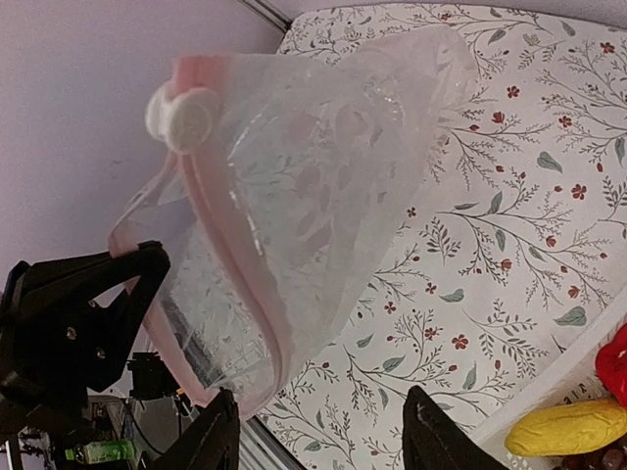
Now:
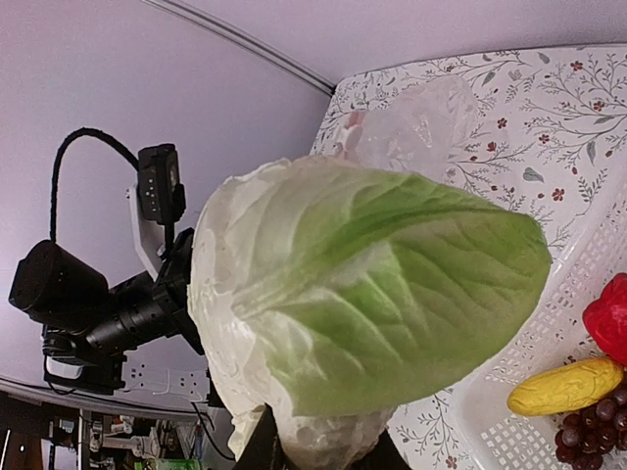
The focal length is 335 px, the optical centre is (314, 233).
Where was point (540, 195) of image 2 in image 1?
[557, 188]
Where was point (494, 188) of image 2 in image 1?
[499, 169]
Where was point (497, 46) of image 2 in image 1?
[509, 3]
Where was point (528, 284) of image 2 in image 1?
moved
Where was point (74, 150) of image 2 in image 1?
out of view
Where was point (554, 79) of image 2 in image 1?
[579, 56]
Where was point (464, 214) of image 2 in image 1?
moved
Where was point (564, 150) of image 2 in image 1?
[589, 140]
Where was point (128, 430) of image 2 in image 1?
hidden
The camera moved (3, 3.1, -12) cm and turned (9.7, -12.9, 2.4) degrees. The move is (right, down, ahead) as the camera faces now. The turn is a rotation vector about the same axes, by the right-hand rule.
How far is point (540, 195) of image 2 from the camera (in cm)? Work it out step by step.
Same point in image 1: (557, 188)
Lens distortion: too large to triangulate
Estimated depth ≈ 34.1 cm
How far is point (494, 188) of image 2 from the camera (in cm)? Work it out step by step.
Same point in image 1: (499, 169)
Lens distortion: too large to triangulate
Estimated depth ≈ 39.9 cm
